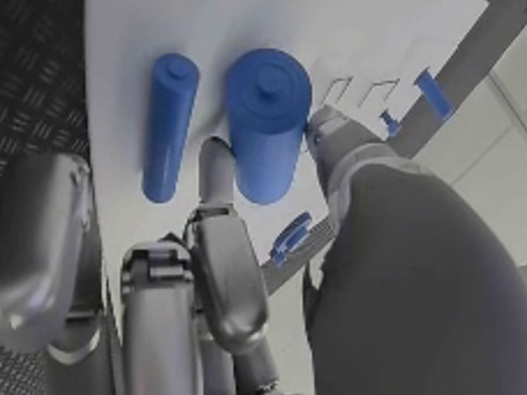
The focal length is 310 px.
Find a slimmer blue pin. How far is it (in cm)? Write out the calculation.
Pixel: (169, 123)
Opposite edges: (160, 202), (177, 53)
Size in pixels = sqrt((177 - 160)^2 + (202 - 53)^2) = 150 px
True size ≈ 4.7 cm
Distance from the camera = focal length * true size / size in pixels = 310 * 4.7 / 150 = 9.7 cm
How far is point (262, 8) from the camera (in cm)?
10.2
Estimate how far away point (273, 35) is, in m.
0.116
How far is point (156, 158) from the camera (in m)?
0.099
